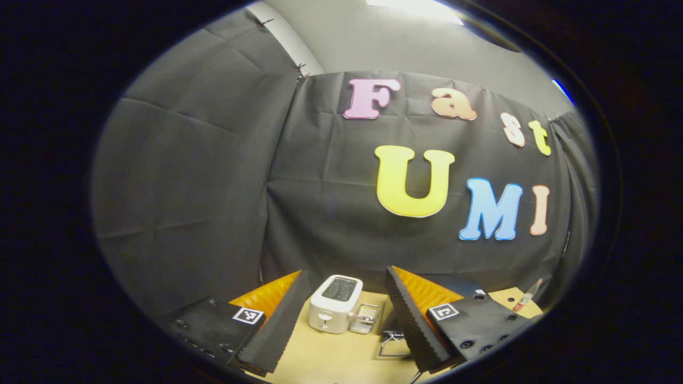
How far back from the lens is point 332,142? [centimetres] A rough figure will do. It's 80 cm away.
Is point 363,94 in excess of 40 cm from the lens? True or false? True.
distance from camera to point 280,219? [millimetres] Point 280,219 sits about 788 mm away.
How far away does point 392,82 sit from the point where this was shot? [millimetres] Roughly 741 mm.
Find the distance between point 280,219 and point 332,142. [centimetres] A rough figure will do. The distance is about 50 cm.
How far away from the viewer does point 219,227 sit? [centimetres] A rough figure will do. It's about 51 cm away.
